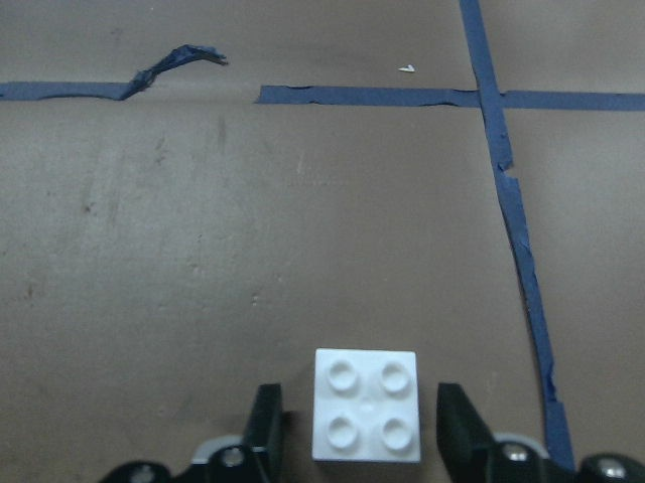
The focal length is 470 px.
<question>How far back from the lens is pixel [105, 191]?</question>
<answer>about 18.7 cm</answer>
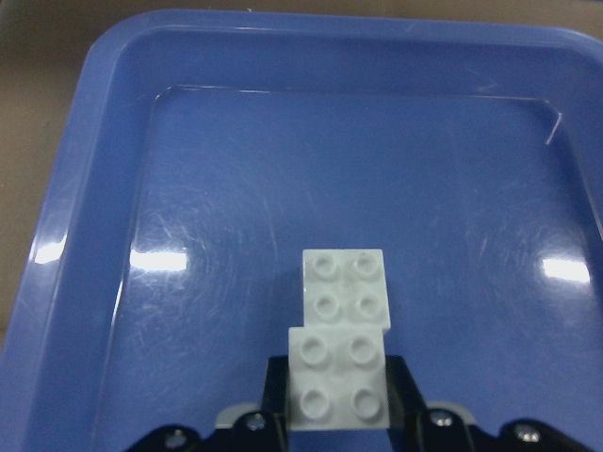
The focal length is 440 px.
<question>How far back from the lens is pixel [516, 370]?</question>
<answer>about 17.6 cm</answer>
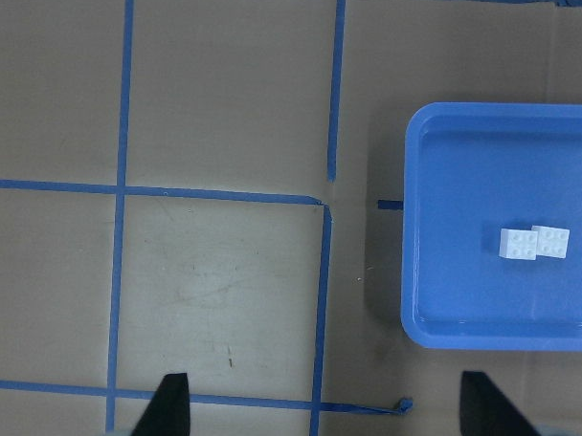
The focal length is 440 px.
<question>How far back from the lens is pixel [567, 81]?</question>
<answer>about 50.0 cm</answer>
